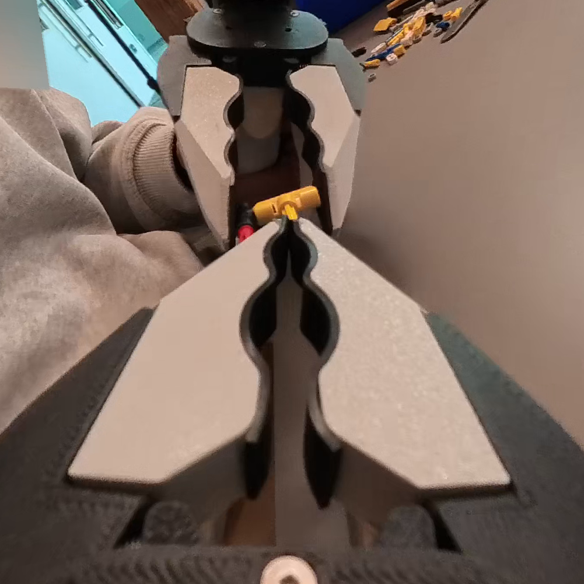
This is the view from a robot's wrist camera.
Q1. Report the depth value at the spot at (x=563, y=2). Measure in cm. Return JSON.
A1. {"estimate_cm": 31.1}

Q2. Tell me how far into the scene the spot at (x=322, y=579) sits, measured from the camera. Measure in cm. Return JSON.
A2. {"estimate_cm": 5.3}

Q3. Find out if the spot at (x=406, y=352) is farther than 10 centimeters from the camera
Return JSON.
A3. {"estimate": false}

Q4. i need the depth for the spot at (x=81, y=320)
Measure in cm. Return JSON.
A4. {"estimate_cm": 23.4}

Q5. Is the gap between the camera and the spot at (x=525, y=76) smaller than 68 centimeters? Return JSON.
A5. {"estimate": true}

